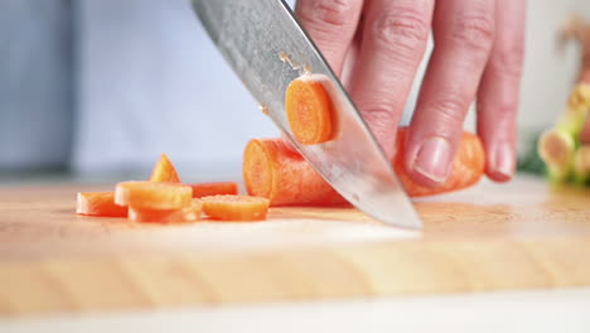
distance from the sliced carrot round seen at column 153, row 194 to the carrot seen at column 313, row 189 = 3 inches
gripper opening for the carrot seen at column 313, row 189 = 1 inch
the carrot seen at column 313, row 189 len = 4 inches
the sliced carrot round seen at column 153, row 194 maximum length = 1 inch
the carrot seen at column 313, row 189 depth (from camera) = 17 inches
